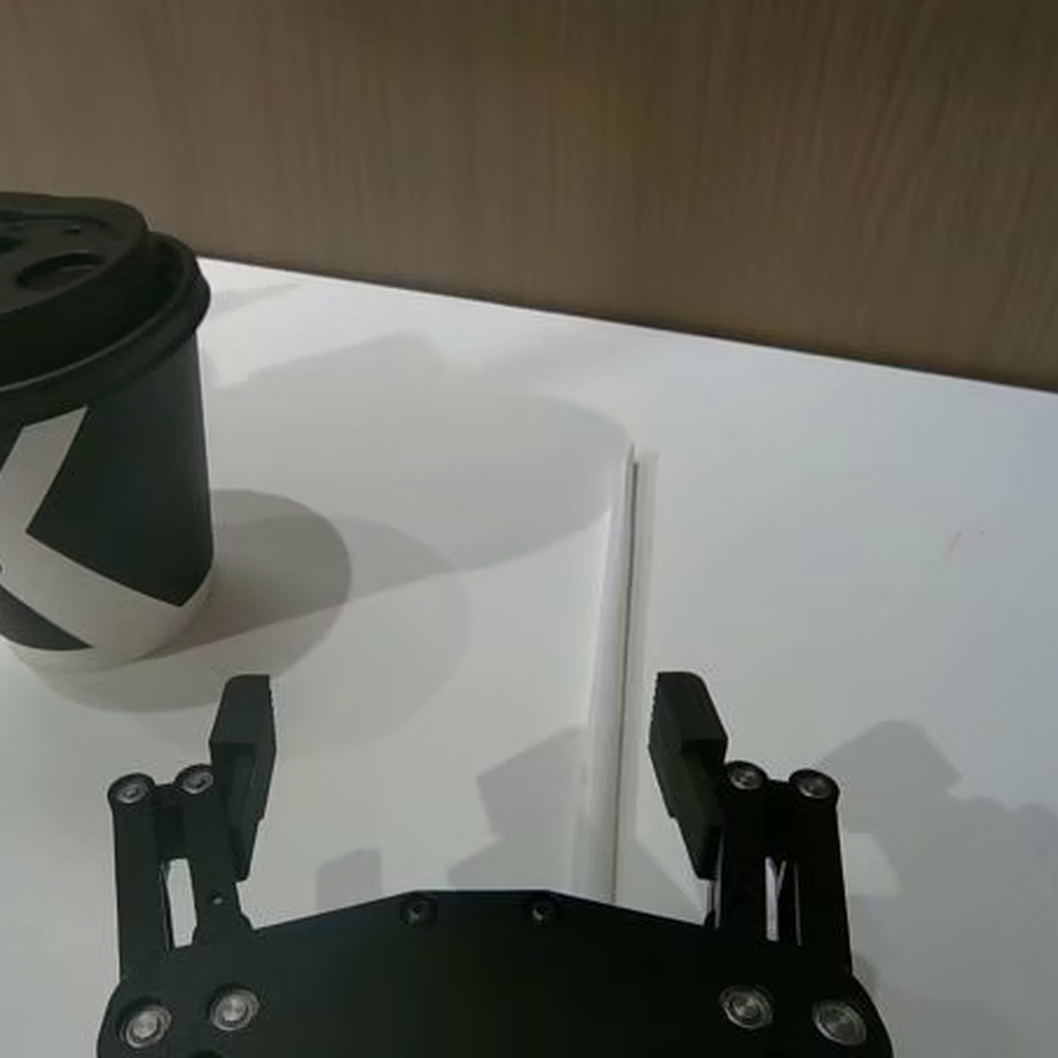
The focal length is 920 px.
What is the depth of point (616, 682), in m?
0.238
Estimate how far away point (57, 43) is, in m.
0.444
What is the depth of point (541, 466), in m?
0.313
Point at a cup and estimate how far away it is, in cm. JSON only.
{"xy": [8, 338], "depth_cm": 18.4}
